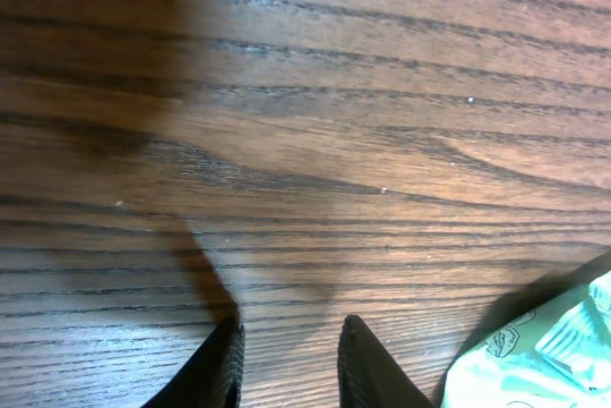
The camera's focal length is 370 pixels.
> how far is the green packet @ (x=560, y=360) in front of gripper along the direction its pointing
0.019 meters
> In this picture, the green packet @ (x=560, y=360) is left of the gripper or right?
right
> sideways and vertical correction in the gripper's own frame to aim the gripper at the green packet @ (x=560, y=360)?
0.097 meters right; 0.032 meters down
